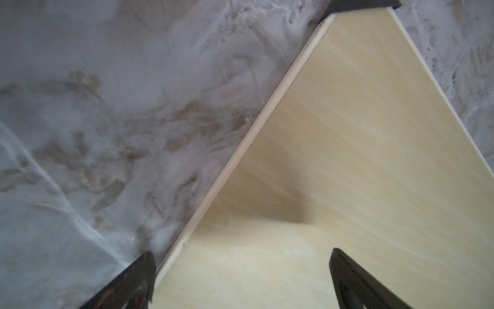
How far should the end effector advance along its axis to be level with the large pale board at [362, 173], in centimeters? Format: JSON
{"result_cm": 4.0}
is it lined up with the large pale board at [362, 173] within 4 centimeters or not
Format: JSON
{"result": false}
